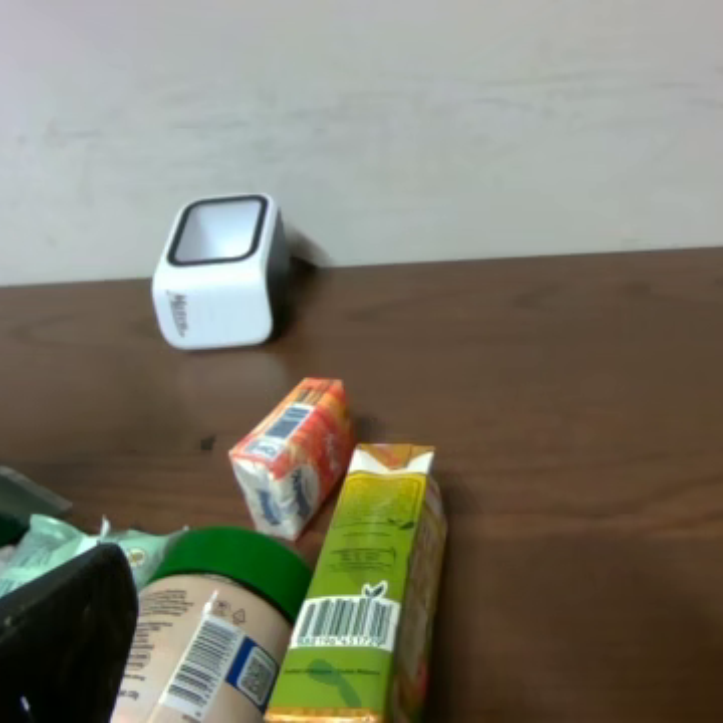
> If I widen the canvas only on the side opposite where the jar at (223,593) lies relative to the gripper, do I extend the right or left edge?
right
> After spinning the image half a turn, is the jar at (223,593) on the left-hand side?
no
